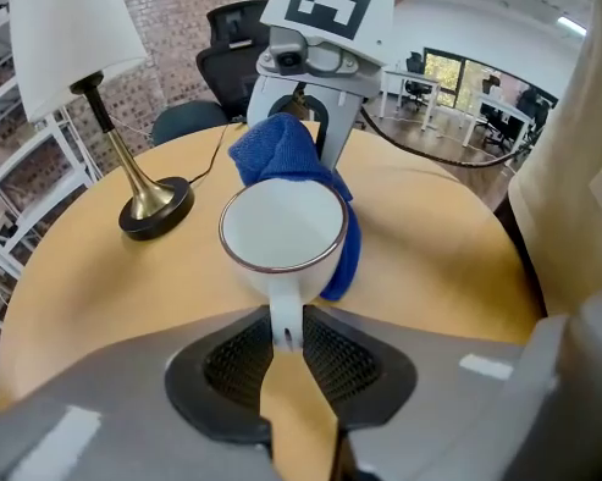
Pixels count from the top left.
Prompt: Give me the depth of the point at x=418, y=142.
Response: 213.9 cm

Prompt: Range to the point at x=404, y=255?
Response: 19.6 cm

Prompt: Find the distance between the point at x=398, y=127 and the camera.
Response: 241.5 cm

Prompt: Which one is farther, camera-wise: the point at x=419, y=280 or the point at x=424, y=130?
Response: the point at x=424, y=130

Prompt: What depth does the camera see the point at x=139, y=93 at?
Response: 102.2 cm

